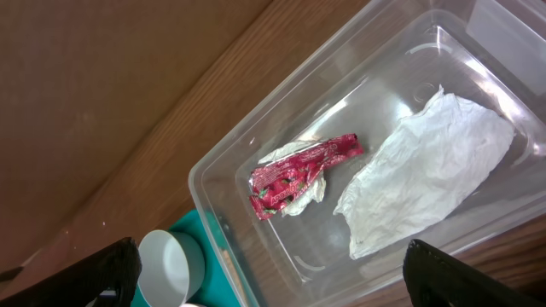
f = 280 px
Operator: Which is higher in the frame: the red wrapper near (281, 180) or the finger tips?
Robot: the red wrapper near (281, 180)
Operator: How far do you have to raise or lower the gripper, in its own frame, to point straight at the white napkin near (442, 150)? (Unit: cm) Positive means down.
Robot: 3.7
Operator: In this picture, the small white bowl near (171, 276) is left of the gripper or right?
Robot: left
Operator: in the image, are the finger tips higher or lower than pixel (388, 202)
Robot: lower
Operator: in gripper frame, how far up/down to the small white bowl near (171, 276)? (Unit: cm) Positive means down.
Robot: 30.7
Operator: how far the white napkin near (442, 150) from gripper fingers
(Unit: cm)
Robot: 23.9
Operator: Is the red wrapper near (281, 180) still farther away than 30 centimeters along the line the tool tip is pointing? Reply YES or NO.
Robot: NO
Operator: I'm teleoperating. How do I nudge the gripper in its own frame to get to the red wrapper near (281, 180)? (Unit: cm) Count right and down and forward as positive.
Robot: (1.2, 8.8, 20.1)
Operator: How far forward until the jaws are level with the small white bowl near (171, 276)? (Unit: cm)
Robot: 25.7
